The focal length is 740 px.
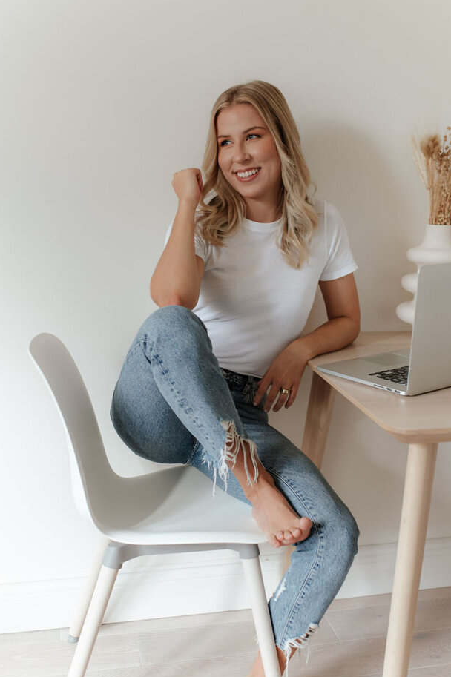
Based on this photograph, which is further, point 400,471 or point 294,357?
point 400,471

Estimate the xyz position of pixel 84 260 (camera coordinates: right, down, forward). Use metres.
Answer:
(-0.32, -0.18, 1.70)

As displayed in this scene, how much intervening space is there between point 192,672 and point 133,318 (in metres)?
0.82

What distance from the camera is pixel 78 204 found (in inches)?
66.0

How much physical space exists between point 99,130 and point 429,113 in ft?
2.64

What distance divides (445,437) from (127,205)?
0.92 metres

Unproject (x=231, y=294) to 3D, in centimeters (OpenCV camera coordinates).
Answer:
(1, -10, 166)

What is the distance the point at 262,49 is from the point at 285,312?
2.00 ft

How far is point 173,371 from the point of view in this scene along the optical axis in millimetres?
1313

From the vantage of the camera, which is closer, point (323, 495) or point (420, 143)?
point (323, 495)

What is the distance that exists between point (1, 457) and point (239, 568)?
0.66 m

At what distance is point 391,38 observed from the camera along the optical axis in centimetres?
176

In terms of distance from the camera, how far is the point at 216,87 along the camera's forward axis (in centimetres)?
169

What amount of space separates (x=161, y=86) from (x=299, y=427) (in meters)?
0.89

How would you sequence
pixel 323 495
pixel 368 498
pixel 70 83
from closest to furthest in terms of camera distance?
pixel 323 495
pixel 70 83
pixel 368 498

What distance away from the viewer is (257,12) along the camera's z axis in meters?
1.68

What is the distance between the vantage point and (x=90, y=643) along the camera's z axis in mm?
1375

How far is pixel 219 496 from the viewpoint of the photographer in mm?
1492

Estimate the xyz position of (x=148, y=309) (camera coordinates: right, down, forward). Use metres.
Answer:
(-0.18, -0.07, 1.76)

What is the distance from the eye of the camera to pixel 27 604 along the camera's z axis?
1.81 metres

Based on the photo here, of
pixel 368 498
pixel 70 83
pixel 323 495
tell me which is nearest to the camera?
pixel 323 495

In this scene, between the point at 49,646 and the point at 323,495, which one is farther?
the point at 49,646

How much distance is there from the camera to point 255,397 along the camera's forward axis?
1.62 metres
